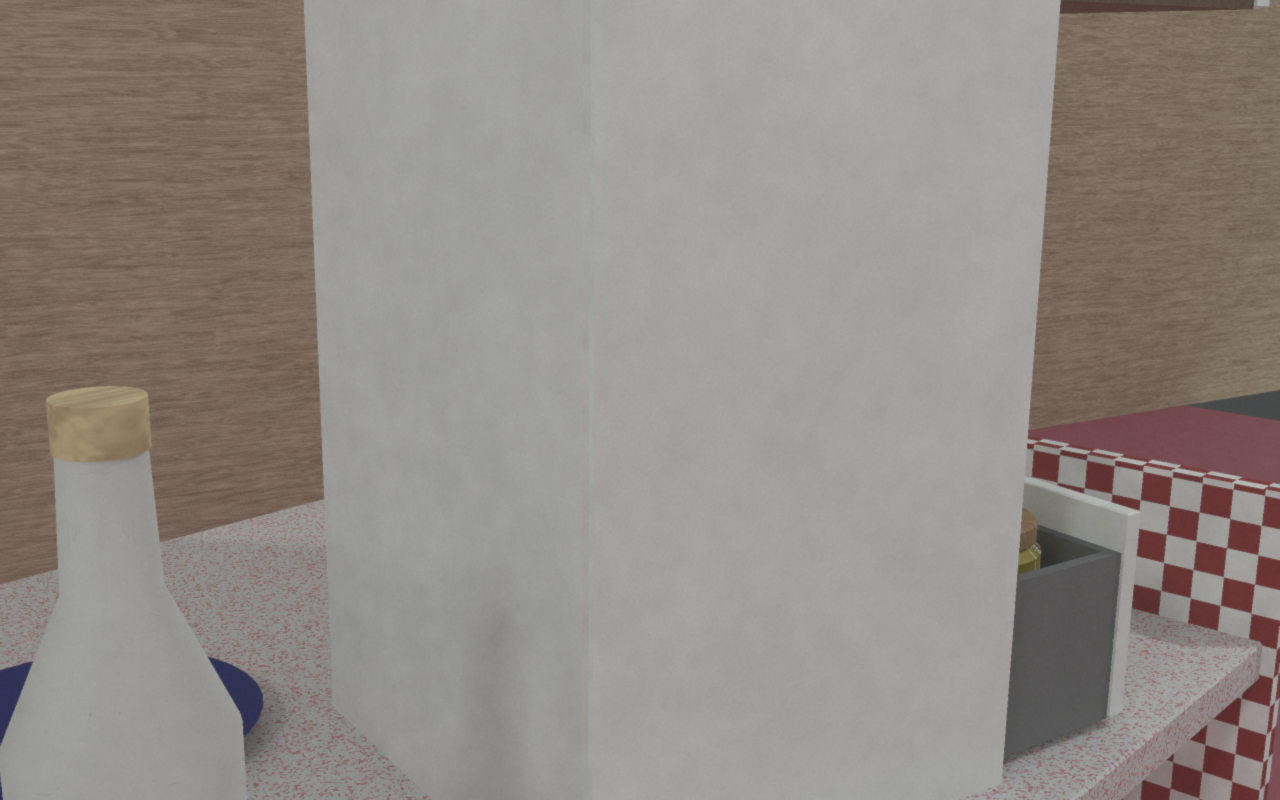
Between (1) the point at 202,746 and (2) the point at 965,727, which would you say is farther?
(2) the point at 965,727

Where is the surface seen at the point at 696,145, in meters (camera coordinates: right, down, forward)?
(0.024, -0.110, 0.626)

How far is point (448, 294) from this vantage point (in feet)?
2.35

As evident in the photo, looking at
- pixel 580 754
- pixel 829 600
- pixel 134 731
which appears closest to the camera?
pixel 134 731

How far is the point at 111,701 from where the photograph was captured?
0.45 metres

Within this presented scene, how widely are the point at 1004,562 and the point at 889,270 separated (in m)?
0.20

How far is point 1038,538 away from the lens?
0.92 m

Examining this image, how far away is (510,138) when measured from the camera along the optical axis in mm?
647

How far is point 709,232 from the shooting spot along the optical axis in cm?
63.9

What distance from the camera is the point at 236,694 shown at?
0.91 meters

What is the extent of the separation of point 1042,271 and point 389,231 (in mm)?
4055

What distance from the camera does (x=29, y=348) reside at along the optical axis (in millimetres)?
3092

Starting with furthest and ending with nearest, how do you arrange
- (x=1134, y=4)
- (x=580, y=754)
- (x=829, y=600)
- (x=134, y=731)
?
(x=1134, y=4), (x=829, y=600), (x=580, y=754), (x=134, y=731)

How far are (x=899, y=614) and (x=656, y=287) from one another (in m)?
0.24

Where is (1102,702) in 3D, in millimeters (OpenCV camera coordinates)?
(287, 188, 898)

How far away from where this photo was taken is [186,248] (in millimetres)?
3214

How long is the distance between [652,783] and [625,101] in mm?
317

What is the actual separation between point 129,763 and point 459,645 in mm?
317

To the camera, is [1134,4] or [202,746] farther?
[1134,4]

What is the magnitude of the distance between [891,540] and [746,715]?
0.12 m

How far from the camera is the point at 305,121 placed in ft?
10.79

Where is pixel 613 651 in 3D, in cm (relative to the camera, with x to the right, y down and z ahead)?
(-1.2, 11.4, 65.5)

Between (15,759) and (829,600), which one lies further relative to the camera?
(829,600)
